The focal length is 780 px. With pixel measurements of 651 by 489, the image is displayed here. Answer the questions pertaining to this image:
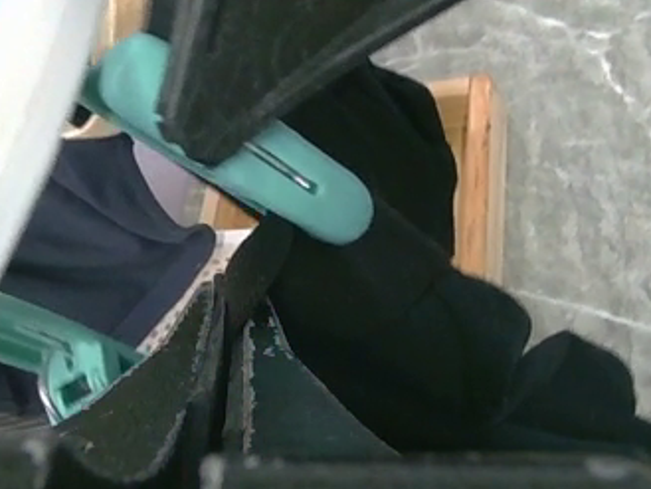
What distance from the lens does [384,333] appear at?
17.3 cm

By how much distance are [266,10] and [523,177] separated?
488 mm

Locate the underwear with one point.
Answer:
(432, 309)

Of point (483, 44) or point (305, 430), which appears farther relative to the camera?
point (483, 44)

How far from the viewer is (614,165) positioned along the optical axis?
562mm

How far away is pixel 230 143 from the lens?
13.3 cm

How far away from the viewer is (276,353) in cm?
10.7

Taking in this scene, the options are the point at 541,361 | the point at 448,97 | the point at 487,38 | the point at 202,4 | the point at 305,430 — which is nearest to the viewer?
the point at 305,430

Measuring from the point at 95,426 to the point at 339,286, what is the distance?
8.7cm

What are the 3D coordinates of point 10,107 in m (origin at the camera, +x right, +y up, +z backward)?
(-0.049, 0.021, -0.115)

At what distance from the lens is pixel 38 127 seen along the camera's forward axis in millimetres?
118

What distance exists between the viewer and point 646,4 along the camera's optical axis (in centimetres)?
60.2

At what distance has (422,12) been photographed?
5.25 inches

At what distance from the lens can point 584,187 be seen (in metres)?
0.56

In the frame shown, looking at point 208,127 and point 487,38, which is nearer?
point 208,127

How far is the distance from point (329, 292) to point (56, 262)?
0.32 meters

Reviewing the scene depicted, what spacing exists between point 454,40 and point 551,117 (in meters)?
0.12

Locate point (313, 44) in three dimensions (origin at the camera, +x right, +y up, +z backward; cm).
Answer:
(-0.2, 3.5, -13.3)
